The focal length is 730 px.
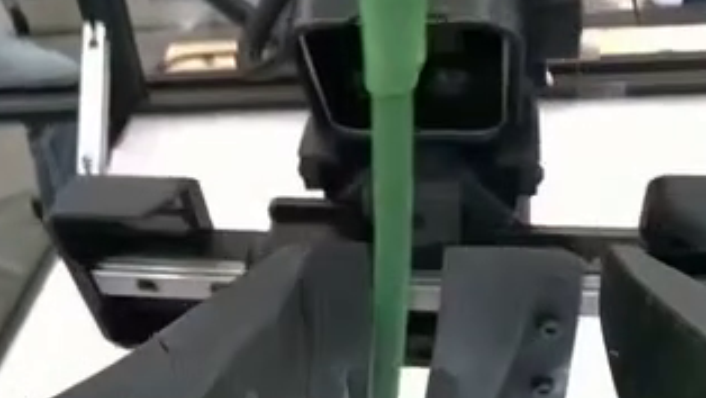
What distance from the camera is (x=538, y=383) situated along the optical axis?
0.522 feet

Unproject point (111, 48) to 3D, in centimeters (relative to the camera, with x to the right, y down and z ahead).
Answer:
(-24.0, -15.1, 73.1)

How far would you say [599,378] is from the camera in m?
0.473

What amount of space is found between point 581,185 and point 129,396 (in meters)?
0.621

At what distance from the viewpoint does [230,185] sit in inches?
27.02

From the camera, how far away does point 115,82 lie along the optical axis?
0.757 metres

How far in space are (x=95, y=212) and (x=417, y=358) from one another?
0.088m

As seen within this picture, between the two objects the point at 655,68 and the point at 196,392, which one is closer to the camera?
the point at 196,392

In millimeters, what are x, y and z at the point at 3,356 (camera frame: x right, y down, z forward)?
(-248, 111, 536)

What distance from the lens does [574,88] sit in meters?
0.769

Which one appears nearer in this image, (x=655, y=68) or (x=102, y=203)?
(x=102, y=203)

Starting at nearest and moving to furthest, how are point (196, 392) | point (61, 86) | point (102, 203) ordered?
1. point (196, 392)
2. point (102, 203)
3. point (61, 86)

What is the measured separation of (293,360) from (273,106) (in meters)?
0.724

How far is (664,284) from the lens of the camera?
87 millimetres

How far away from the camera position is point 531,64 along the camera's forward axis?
16.2 centimetres

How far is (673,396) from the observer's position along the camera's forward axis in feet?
0.268

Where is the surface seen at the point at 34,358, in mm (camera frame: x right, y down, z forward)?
(-224, 112, 532)

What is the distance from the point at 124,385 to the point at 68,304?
0.548 m

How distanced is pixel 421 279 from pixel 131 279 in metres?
0.079

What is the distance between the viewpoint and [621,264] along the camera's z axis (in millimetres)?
96

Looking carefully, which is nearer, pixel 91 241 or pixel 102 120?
pixel 91 241

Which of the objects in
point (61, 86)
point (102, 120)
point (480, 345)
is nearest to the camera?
point (480, 345)

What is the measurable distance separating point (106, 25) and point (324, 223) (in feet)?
1.968
